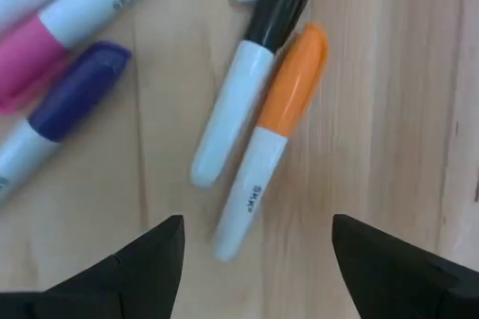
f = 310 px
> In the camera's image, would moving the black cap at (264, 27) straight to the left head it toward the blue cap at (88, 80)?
yes
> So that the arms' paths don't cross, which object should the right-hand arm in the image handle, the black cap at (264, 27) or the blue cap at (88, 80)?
the black cap
